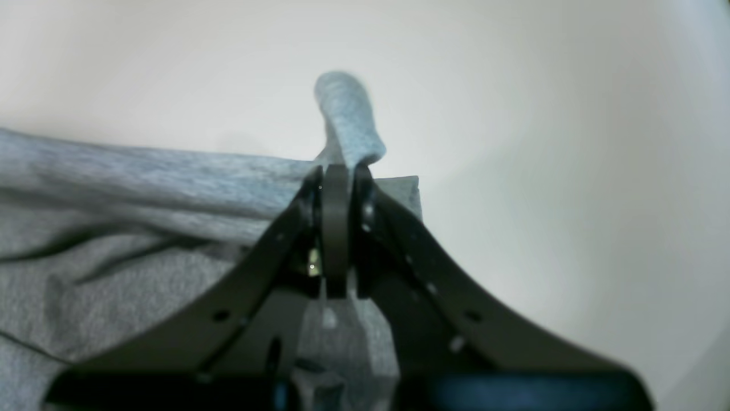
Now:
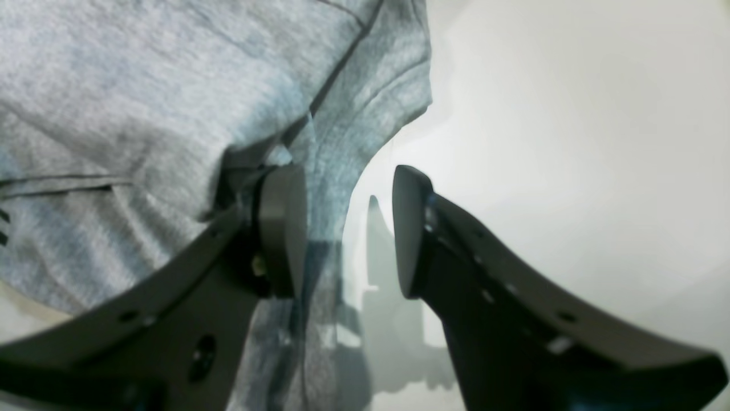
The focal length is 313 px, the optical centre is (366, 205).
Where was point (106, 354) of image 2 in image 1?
on the gripper
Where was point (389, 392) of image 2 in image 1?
out of view
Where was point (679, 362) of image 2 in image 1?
on the gripper
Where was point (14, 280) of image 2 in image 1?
out of view
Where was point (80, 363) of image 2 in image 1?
on the gripper
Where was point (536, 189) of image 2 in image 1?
out of view
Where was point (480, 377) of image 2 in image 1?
on the gripper
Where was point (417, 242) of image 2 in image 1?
on the gripper
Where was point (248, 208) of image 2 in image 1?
on the gripper
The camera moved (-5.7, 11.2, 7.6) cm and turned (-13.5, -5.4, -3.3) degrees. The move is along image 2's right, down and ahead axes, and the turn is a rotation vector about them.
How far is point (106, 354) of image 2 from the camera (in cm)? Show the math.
Same point in image 1: it moves with the camera, so can't triangulate
Depth by eye ~ 4.4 cm
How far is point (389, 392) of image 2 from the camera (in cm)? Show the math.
Same point in image 1: out of view, so can't triangulate
Depth by eye ~ 16.8 cm
